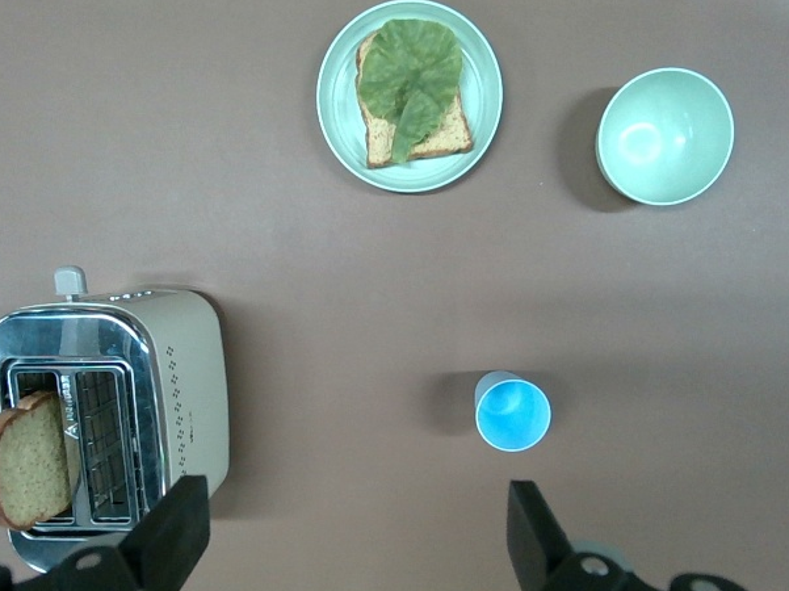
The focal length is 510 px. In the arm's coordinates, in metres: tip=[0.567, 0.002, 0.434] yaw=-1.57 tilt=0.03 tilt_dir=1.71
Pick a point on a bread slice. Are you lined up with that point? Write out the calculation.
Bread slice: pixel (21, 455)
Where the gripper would land: (395, 333)
Gap right in the image ≈ -0.307 m
Gap up in the image ≈ -0.073 m
Image right, in the arm's axes = (cos(yaw), sin(yaw)) = (cos(-1.57), sin(-1.57)) = (0.001, -1.000)
Image up, in the arm's axes = (-sin(yaw), cos(yaw)) = (1.000, 0.001)
Move = gap right × image right + gap up × image up = -0.307 × (0.001, -1.000) + (-0.073) × (1.000, 0.001) = (-0.073, 0.307) m
New position = tip + move = (0.567, 0.002) + (-0.073, 0.307) = (0.494, 0.309) m
Distance to move = √((-0.073)² + 0.307²) = 0.316 m
Lined up (within 0.02 m)? 0.316 ≥ 0.02, so no
